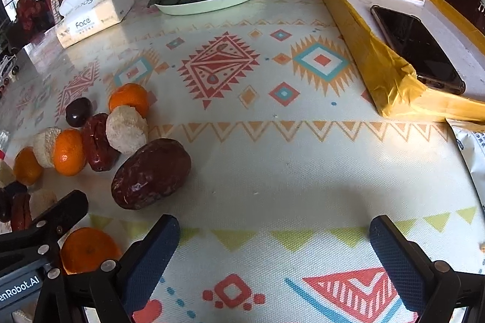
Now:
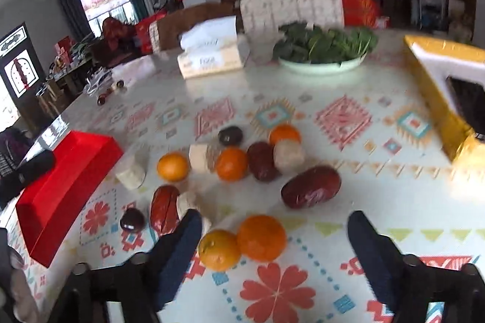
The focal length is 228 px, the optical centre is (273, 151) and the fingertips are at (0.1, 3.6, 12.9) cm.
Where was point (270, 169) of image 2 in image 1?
[105, 152]
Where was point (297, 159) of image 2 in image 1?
[134, 132]
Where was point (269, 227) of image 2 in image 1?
[82, 245]
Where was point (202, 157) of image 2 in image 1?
[43, 147]
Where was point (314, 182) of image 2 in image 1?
[143, 166]
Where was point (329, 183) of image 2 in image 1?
[165, 165]
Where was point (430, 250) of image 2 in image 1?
[348, 260]
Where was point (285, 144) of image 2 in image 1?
[117, 114]
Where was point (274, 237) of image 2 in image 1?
[86, 259]
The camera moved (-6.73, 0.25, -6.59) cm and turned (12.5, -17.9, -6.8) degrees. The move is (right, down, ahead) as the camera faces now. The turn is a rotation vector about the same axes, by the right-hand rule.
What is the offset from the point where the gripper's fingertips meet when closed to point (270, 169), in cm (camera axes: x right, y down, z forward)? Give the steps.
Same point in image 1: (105, 152)
Lens distortion: too large to triangulate
Depth by eye ≈ 21.0 cm
Right of the camera = (x − centre x) × depth / focal length = (270 − 273) × 21.0 / 228 = -0.3 cm
Down from the camera = (y − centre y) × depth / focal length = (169 − 151) × 21.0 / 228 = 1.7 cm
Offset = (right, down, depth) − fingertips = (-0.3, 1.7, 21.0) − (0.1, 3.6, 12.9) = (-0.4, -1.9, 8.1) cm
Between the fingers? no
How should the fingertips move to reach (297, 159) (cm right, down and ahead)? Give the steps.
Same point in image 1: (134, 132)
Lens distortion: too large to triangulate
Depth by eye ≈ 20.9 cm
Right of the camera = (x − centre x) × depth / focal length = (297 − 273) × 20.9 / 228 = 2.2 cm
Down from the camera = (y − centre y) × depth / focal length = (159 − 151) × 20.9 / 228 = 0.7 cm
Offset = (right, down, depth) − fingertips = (2.2, 0.7, 20.9) − (0.1, 3.6, 12.9) = (2.1, -2.9, 8.0) cm
Between the fingers? no
